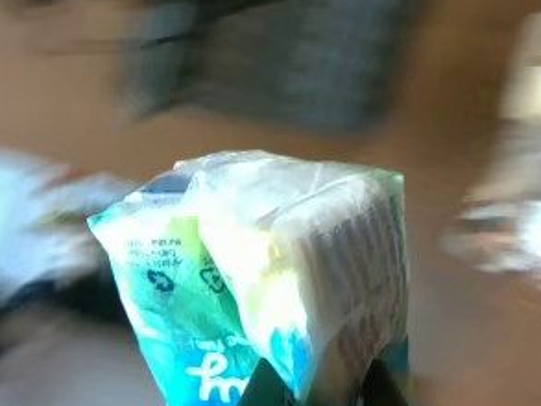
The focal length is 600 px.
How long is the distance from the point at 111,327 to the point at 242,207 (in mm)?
392

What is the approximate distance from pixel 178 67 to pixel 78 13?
1.221ft

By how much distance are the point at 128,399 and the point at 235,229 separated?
0.405 m

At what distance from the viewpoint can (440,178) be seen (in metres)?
0.584

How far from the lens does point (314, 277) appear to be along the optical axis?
0.273ft

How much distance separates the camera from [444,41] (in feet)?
2.048

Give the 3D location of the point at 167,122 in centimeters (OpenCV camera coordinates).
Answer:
(-16.0, -12.9, 97.1)

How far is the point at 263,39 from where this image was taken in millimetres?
599

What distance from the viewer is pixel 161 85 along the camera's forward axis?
22.79 inches

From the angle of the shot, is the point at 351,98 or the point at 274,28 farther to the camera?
the point at 351,98

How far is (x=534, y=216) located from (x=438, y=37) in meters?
0.289

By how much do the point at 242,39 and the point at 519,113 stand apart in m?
0.280

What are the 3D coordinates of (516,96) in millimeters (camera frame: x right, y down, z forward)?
(218, -94, 506)

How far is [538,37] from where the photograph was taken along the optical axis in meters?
0.495

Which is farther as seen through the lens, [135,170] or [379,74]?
[135,170]

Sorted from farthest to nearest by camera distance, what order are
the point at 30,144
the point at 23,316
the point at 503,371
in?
the point at 30,144 > the point at 503,371 > the point at 23,316

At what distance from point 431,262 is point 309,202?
50.4 centimetres

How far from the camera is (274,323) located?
85 millimetres

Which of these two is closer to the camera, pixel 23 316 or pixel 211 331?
pixel 211 331

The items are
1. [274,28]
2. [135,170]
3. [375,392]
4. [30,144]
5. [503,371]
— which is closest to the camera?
[375,392]

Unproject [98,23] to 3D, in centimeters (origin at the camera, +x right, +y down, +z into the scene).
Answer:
(-24.4, -26.0, 88.2)

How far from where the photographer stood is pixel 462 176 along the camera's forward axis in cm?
55.2

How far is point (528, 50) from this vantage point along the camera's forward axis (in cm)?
50.2
